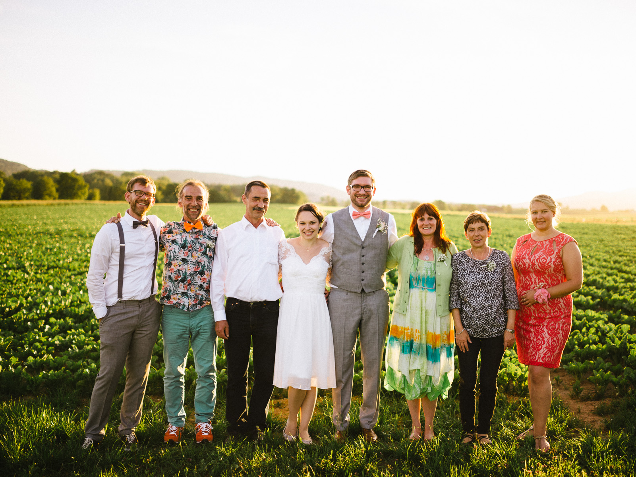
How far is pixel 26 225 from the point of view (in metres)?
29.3

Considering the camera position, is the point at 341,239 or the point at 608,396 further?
the point at 608,396

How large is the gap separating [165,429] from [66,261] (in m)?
13.6

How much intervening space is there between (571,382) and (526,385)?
968 mm

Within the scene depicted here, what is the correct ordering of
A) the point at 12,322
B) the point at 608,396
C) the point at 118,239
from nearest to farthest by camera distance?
the point at 118,239 → the point at 608,396 → the point at 12,322

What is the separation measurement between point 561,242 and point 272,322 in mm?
3344

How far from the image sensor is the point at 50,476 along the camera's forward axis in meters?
3.59

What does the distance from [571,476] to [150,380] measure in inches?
215

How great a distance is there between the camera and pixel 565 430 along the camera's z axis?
432 centimetres

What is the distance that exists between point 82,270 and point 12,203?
54.8 m

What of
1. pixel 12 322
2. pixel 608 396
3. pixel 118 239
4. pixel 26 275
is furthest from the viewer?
pixel 26 275

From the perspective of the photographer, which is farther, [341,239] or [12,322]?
[12,322]

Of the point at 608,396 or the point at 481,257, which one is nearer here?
the point at 481,257

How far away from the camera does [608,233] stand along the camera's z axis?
119ft

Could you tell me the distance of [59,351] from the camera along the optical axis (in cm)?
686

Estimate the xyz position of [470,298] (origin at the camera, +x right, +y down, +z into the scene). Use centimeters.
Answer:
(171, 67, 411)

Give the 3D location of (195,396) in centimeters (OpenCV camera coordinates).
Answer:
(-138, 179, 425)

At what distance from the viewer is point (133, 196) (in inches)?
160

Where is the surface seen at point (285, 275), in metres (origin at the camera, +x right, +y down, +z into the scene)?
(-0.37, 0.43, 4.28)

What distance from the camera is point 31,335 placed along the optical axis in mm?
7071

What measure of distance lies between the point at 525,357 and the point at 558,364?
0.31m

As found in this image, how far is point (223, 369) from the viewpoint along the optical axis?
20.2 ft

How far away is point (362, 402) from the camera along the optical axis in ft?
17.4
